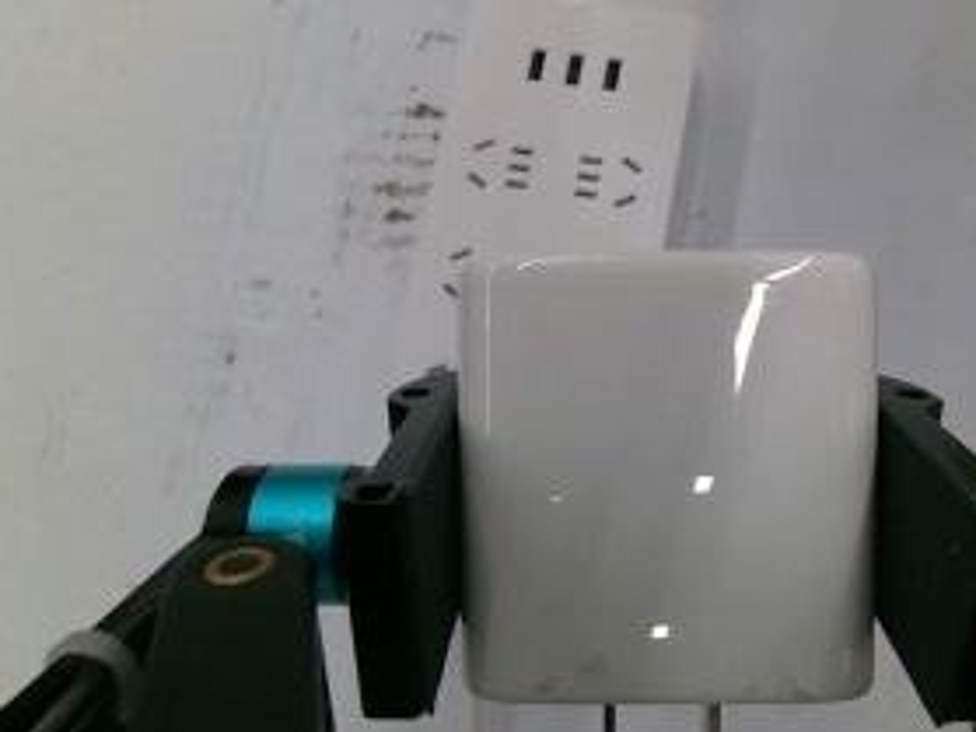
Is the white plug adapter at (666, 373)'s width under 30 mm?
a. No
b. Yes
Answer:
a
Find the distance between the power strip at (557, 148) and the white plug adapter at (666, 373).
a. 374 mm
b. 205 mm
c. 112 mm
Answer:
b
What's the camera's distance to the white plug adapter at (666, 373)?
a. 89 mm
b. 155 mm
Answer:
a
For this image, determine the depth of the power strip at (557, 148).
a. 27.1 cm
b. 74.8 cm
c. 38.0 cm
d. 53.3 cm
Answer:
a
